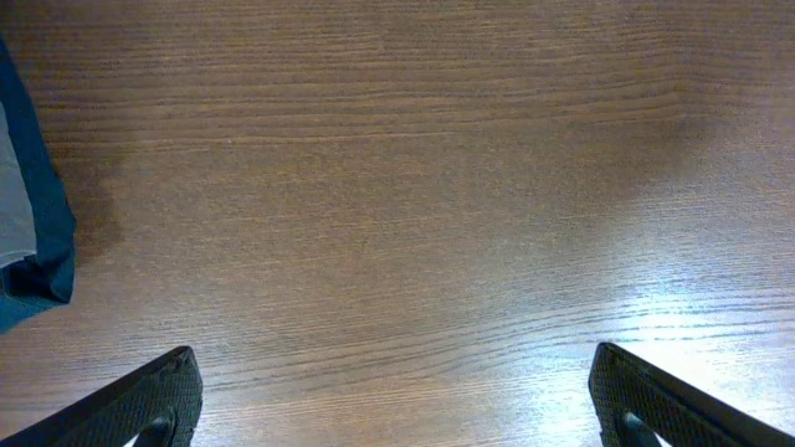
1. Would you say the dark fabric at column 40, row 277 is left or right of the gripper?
left
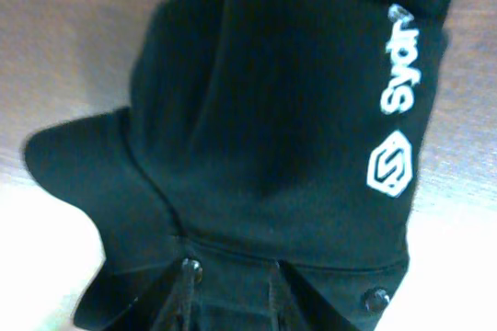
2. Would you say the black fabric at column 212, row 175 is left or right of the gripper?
left
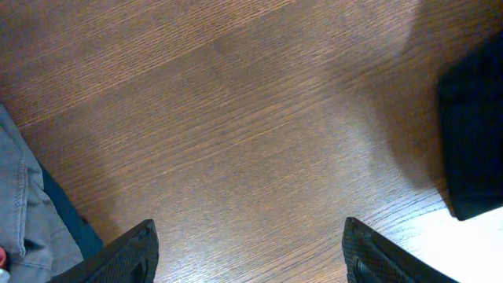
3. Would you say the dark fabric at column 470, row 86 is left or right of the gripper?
right
